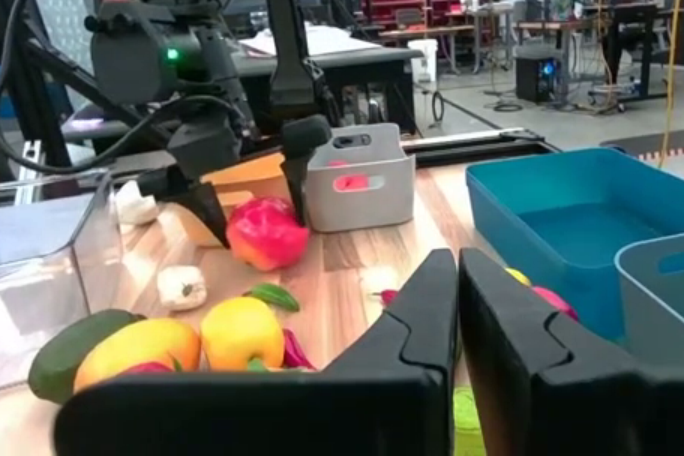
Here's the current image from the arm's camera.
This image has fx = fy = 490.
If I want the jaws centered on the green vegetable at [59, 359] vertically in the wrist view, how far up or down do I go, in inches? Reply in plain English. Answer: From the hand camera's perspective, the green vegetable at [59, 359] is offset from the gripper centerline by 6.0 inches down.
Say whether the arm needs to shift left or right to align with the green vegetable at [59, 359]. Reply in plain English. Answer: To reach the green vegetable at [59, 359], the hand has to go left.
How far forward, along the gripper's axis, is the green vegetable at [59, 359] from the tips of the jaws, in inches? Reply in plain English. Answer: The remaining forward travel before the fingers are even with the green vegetable at [59, 359] is 6.1 inches.
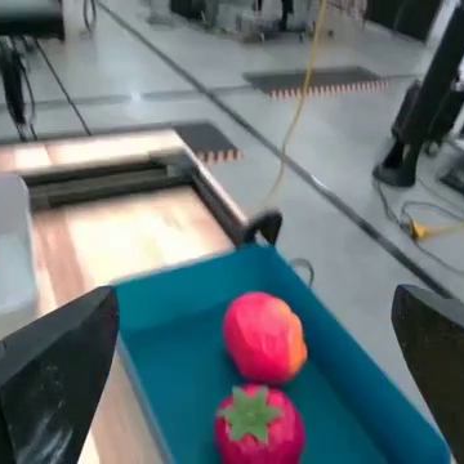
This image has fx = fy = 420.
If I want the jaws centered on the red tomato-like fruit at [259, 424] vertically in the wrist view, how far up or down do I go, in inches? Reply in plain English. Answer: From the hand camera's perspective, the red tomato-like fruit at [259, 424] is offset from the gripper centerline by 7.5 inches down.
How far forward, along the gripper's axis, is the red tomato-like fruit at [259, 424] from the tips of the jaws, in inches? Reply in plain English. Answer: The remaining forward travel before the fingers are even with the red tomato-like fruit at [259, 424] is 6.0 inches.
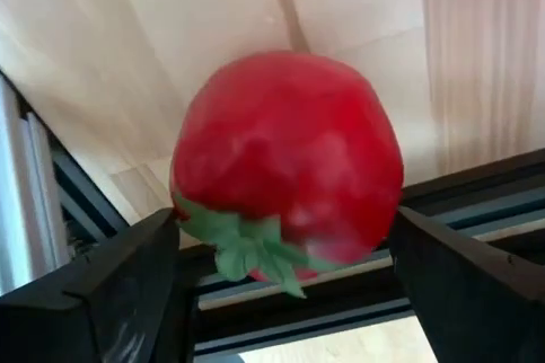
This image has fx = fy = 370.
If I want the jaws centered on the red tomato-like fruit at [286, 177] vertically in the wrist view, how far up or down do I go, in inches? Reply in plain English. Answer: From the hand camera's perspective, the red tomato-like fruit at [286, 177] is offset from the gripper centerline by 0.8 inches up.
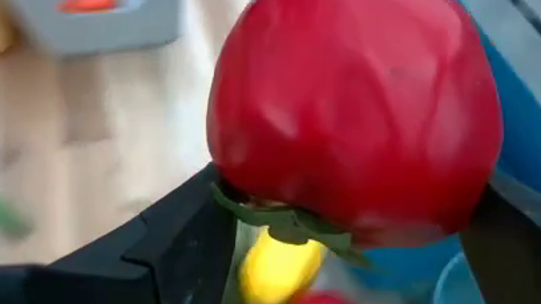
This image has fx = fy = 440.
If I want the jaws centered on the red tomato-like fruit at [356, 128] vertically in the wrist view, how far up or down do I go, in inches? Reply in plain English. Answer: From the hand camera's perspective, the red tomato-like fruit at [356, 128] is offset from the gripper centerline by 1.0 inches up.
